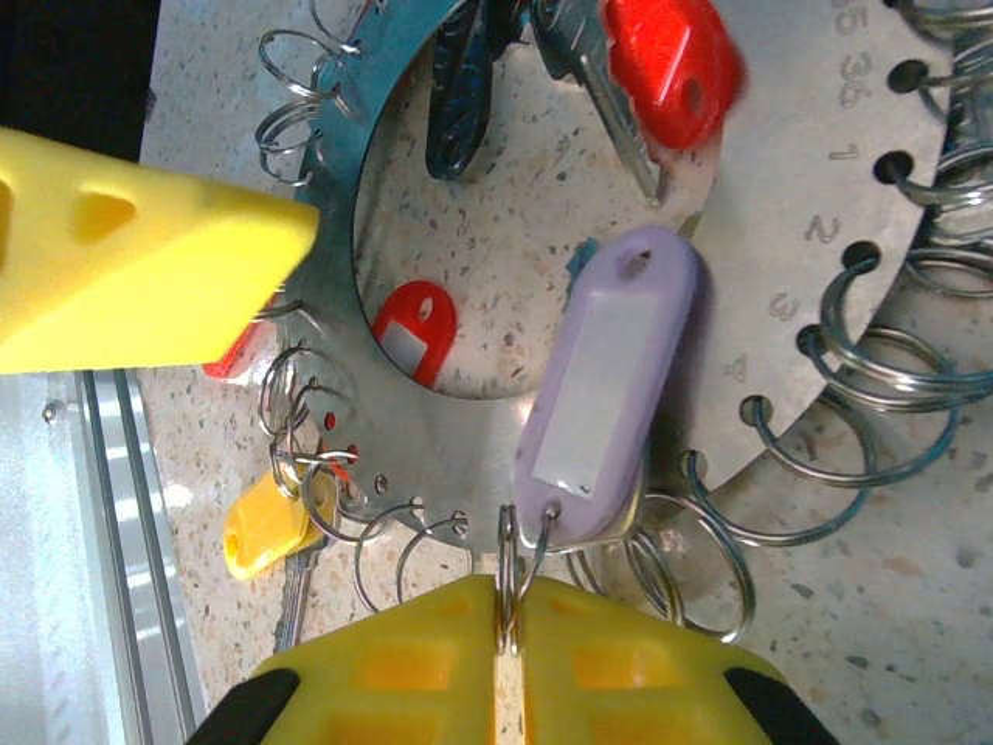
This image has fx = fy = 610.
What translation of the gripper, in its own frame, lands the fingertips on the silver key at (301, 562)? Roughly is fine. Left: 5 cm, down: 4 cm, forward: 5 cm.
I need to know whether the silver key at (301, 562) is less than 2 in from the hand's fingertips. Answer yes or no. No.
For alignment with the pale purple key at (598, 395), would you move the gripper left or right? Right.
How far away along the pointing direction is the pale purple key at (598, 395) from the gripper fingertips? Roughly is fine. 1 cm.
